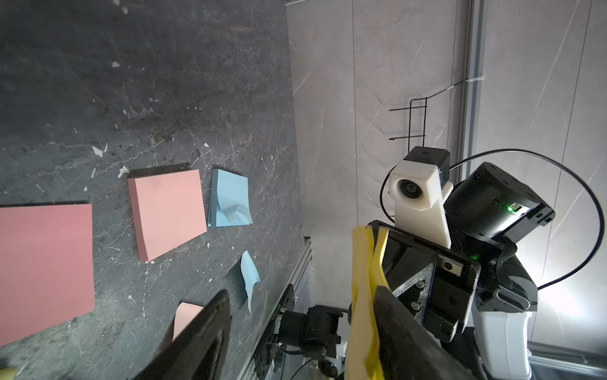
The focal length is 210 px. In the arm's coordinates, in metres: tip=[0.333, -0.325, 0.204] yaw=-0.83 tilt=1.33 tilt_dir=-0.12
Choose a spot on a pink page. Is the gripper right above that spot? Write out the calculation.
Pink page: pixel (64, 260)
Going straight down, the gripper lands at: (62, 277)
Gap right in the image: about 0.000 m
Gap up in the image: about 0.010 m
Image right, in the arm's axes = (cos(yaw), sin(yaw)) = (cos(-0.83), sin(-0.83)) = (0.675, -0.738)
Image up, in the arm's axes = (-sin(yaw), cos(yaw)) = (0.738, 0.675)
Move = gap right * image right + gap up * image up = 0.000 * (0.675, -0.738) + 0.010 * (0.738, 0.675) = (0.007, 0.007) m
Target = tip + move = (0.333, -0.325) + (0.007, 0.007) = (0.340, -0.318) m
Length of the move = sqrt(0.007^2 + 0.007^2) = 0.010 m
Lined up (within 0.02 m)? 0.010 < 0.02, so yes
